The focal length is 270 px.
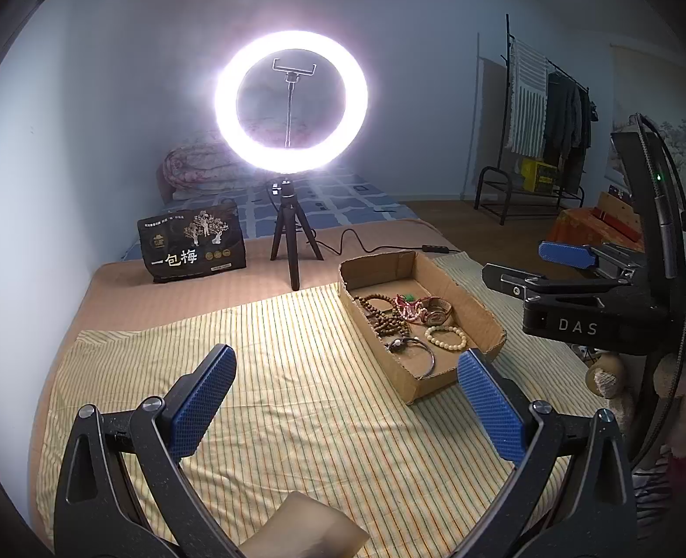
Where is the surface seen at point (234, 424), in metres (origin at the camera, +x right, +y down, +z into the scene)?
(-0.131, 0.176, 0.272)

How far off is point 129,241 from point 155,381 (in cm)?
67.0

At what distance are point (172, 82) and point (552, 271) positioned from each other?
235.2 cm

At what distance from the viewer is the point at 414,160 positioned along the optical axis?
71.53 inches

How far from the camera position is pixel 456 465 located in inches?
9.00

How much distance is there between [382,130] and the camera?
1638 millimetres

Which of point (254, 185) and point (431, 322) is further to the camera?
point (254, 185)

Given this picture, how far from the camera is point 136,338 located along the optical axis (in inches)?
14.10

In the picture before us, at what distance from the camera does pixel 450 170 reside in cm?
193.1

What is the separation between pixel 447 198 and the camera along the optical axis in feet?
6.770

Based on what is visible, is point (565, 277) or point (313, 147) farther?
point (565, 277)

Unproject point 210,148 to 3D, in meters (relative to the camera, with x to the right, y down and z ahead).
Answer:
(-0.580, -0.564, 0.971)

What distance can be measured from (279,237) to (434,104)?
177.5 centimetres

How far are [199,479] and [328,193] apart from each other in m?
1.048

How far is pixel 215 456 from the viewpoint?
233mm

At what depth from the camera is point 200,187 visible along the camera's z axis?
1048 mm

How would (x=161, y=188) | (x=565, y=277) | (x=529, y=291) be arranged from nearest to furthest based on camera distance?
(x=529, y=291) → (x=161, y=188) → (x=565, y=277)

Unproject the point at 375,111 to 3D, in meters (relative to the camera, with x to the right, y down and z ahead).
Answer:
(0.216, -1.122, 1.547)

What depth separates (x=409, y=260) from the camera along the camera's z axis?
1.660 ft

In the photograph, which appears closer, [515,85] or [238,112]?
[238,112]

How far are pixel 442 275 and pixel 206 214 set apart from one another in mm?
465

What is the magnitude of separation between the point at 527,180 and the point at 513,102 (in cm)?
65.7

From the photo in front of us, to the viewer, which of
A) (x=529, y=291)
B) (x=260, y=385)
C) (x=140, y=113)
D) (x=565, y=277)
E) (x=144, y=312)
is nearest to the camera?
(x=529, y=291)
